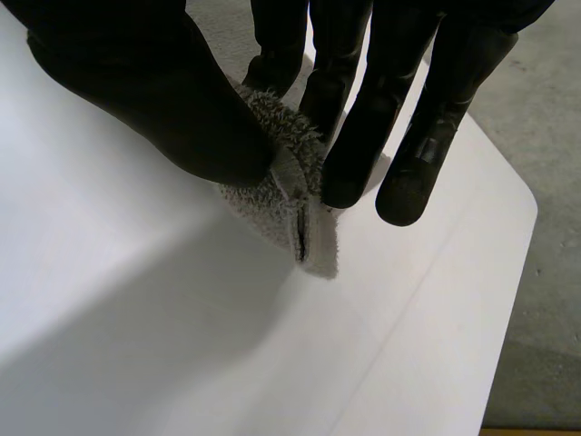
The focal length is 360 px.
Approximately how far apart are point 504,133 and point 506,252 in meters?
0.272

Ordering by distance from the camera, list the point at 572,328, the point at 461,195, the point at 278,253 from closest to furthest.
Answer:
1. the point at 278,253
2. the point at 461,195
3. the point at 572,328

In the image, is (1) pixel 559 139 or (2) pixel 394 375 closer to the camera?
(2) pixel 394 375

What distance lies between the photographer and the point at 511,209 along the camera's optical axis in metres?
0.586

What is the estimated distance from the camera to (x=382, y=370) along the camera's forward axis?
0.304 m

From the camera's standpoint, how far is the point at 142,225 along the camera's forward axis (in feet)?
0.813

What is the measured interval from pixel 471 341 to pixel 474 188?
252 mm

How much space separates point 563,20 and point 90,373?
0.747m

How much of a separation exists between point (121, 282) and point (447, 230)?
37.9cm

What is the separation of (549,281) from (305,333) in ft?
2.308

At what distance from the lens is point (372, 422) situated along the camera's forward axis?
28.0cm

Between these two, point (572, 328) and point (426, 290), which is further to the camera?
point (572, 328)

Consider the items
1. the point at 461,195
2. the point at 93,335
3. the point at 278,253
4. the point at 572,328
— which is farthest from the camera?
the point at 572,328

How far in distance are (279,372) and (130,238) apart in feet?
0.461

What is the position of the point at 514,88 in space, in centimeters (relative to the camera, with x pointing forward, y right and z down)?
(62.2, 39.9, -22.2)

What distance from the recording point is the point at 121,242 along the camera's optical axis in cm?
23.6

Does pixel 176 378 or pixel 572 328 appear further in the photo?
pixel 572 328

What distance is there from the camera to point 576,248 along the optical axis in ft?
2.223

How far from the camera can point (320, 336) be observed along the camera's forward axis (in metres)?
0.284

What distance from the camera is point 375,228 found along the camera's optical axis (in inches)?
14.62

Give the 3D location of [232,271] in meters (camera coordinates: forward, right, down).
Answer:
(0.268, -0.041, 0.042)

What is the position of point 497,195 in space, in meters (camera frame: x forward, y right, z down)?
(0.578, 0.341, -0.031)

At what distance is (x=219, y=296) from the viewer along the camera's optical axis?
25.5 cm
